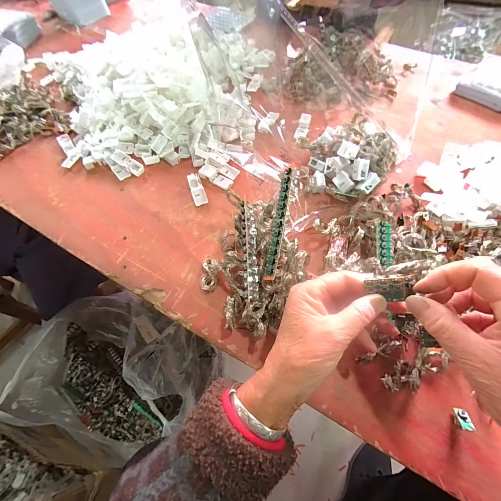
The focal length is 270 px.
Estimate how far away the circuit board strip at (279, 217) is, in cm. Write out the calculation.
Edge pixels: (289, 167), (267, 281)
True span ~ 12.2 cm
Apparent span = sqrt((289 - 267)**2 + (281 - 167)**2) = 116 px
Distance from the camera = focal length * true span / apparent span = 270 * 12.2 / 116 = 28.4 cm
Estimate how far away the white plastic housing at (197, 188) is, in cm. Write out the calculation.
Edge pixels: (191, 173), (202, 205)
True span ~ 5.1 cm
Apparent span = sqrt((202 - 191)**2 + (205 - 173)**2) = 34 px
Distance from the camera = focal length * true span / apparent span = 270 * 5.1 / 34 = 40.5 cm
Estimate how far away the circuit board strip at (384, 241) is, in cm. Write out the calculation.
Edge pixels: (384, 221), (384, 268)
True span ~ 5.4 cm
Apparent span = 268 - 221 = 47 px
Distance from the camera = focal length * true span / apparent span = 270 * 5.4 / 47 = 31.0 cm
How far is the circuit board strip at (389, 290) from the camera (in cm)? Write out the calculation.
Edge pixels: (363, 282), (415, 282)
True span ~ 4.2 cm
Apparent span = 415 - 363 = 52 px
Distance from the camera = focal length * true span / apparent span = 270 * 4.2 / 52 = 21.8 cm
